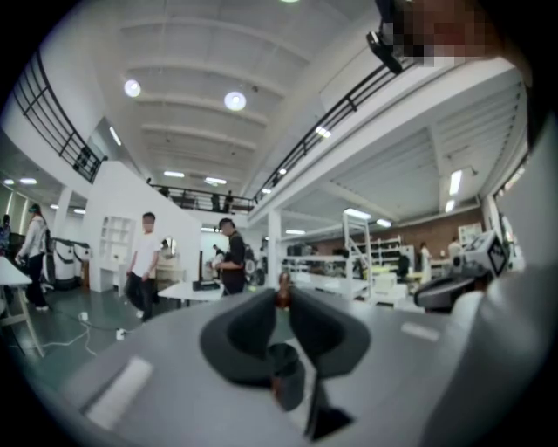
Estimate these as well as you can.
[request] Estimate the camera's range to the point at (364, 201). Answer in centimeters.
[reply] About 308.6 cm
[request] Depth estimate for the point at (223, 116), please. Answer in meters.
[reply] About 3.927 m
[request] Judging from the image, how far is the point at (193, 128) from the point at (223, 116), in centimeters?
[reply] About 143.5 cm
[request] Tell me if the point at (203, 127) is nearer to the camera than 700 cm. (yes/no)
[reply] Yes
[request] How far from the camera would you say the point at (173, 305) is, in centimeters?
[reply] About 206.2 cm
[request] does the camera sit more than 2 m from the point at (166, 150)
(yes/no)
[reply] Yes
